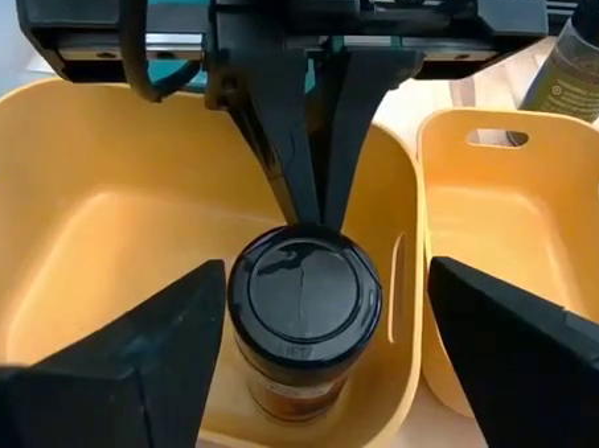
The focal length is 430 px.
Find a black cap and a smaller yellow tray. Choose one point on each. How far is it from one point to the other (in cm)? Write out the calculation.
Black cap: at (303, 283), depth: about 12.8 cm
Smaller yellow tray: at (520, 222), depth: about 26.3 cm
Gap in the image plane: about 14.0 cm
Depth gap = 26.3 - 12.8 = 13.5 cm
Total distance = sqrt(gap in the image plane^2 + depth gap^2) = sqrt(14.0^2 + 13.5^2) = 19.4 cm
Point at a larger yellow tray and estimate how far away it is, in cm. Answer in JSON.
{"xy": [130, 196], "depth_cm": 26.6}
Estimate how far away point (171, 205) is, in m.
0.27
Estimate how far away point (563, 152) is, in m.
0.24
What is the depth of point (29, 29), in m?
0.13
